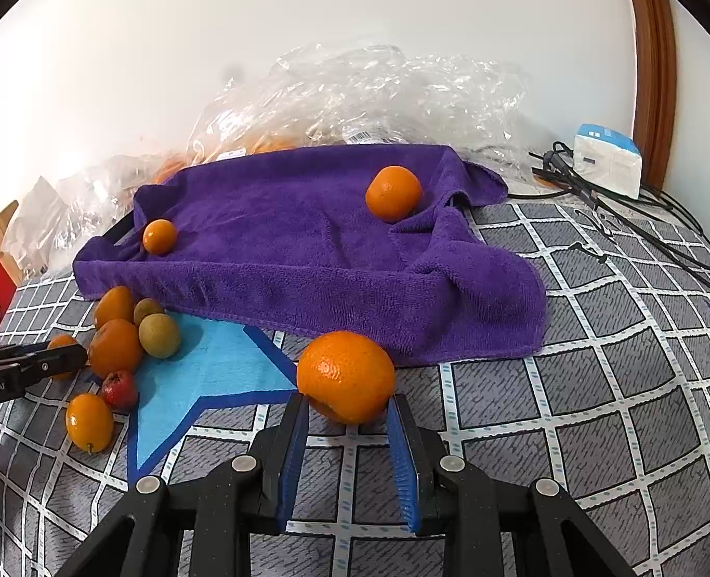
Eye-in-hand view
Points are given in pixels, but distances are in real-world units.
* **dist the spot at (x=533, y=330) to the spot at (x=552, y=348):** 16 millimeters
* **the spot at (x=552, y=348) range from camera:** 138 millimeters
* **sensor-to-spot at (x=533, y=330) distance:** 139 millimeters
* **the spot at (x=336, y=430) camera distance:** 124 millimeters
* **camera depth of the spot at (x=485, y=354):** 139 millimeters
